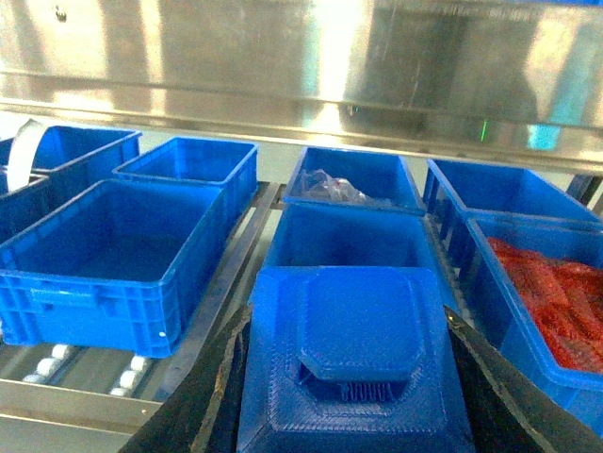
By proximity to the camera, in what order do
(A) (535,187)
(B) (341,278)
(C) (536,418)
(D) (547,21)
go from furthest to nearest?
1. (A) (535,187)
2. (D) (547,21)
3. (B) (341,278)
4. (C) (536,418)

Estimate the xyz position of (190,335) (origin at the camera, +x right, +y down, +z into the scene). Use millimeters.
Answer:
(-219, 184, 700)

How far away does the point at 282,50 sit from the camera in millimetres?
251

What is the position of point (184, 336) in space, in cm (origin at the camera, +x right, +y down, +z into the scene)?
(-23.1, 18.5, 69.7)

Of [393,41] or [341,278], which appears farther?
[393,41]

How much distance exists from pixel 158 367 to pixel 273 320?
0.66 meters

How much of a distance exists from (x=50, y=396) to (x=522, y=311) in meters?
0.76

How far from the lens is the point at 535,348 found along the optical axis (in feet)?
1.75

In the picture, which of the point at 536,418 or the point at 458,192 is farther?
the point at 458,192

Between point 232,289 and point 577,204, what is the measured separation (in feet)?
3.01

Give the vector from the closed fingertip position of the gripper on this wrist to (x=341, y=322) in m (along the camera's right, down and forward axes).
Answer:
(-0.002, -0.005, -0.022)

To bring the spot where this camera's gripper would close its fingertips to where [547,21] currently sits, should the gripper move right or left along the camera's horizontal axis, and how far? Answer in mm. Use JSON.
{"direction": "right", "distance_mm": 134}

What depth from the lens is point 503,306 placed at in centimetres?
67.2

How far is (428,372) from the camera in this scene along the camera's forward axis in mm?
76

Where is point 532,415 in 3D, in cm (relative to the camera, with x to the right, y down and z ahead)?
(3.7, 3.0, 6.3)

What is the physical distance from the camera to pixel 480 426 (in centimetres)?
6.9

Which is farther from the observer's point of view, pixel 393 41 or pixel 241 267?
pixel 241 267

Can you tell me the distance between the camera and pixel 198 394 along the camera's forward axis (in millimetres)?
66

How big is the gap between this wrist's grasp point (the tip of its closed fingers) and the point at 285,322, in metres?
0.03

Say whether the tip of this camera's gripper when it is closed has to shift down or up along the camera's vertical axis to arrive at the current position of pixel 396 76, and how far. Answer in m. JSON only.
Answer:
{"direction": "up", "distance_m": 0.128}

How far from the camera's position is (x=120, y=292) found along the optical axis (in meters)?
0.59

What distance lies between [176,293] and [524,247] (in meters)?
0.79

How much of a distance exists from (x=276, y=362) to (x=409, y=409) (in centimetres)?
2.7

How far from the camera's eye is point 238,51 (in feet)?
0.84

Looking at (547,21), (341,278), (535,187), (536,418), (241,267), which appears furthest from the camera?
(535,187)

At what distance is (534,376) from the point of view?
0.54 metres

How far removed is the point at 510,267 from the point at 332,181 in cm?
52.3
